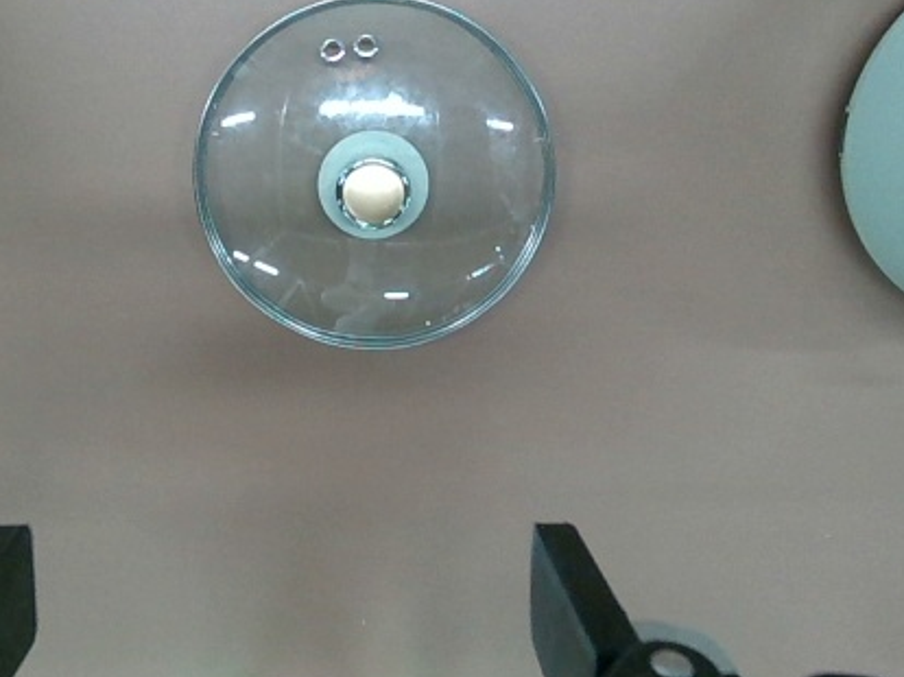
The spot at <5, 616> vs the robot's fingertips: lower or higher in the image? lower
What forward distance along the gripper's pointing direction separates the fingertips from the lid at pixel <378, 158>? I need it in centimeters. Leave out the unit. 36.8
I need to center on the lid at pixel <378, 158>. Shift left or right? right
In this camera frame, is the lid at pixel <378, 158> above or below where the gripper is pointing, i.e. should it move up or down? up
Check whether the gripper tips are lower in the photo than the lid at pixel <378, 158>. yes
